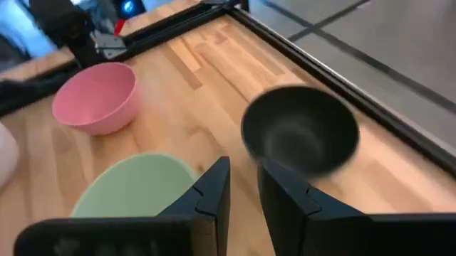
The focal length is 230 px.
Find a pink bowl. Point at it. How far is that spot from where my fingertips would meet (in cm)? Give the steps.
Where the fingertips would meet: at (249, 166), depth ≈ 10.9 cm
Pink bowl: at (95, 104), depth ≈ 45.6 cm
Ahead = object depth - fingertip depth = 45.6 - 10.9 = 34.7 cm
Right of the fingertips ≈ -27.1 cm
Down from the fingertips ≈ -6.5 cm
Straight-line distance = √(ahead² + right² + down²) = √(34.7² + (-27.1)² + (-6.5)²) = 44.5 cm
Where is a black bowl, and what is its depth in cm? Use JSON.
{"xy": [301, 132], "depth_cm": 36.0}
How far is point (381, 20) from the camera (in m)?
1.897
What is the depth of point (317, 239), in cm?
5.5
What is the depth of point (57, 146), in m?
0.434
